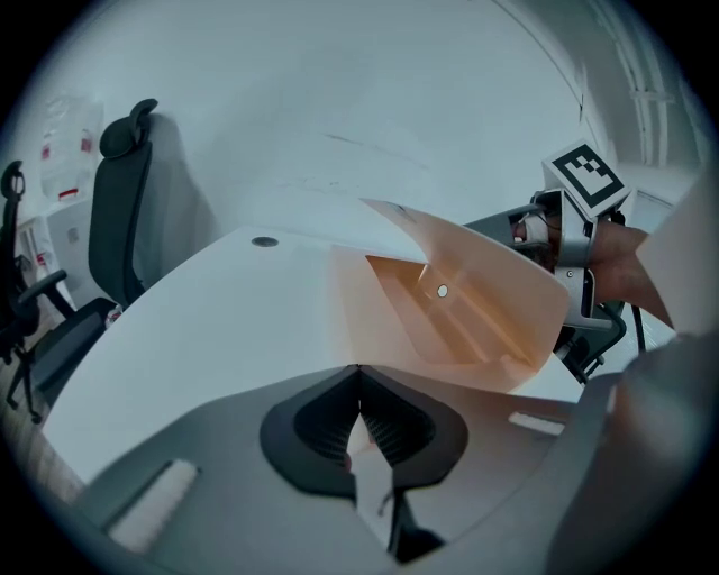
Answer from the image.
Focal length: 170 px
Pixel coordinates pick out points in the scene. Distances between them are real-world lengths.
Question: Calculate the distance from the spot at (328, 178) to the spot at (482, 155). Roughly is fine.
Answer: 0.55 metres.

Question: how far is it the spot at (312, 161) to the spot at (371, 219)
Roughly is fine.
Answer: 0.25 metres.

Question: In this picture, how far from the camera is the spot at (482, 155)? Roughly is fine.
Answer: 0.44 metres.

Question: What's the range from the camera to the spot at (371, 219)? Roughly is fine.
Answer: 0.52 metres.

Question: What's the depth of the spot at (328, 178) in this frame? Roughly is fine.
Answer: 0.44 metres.

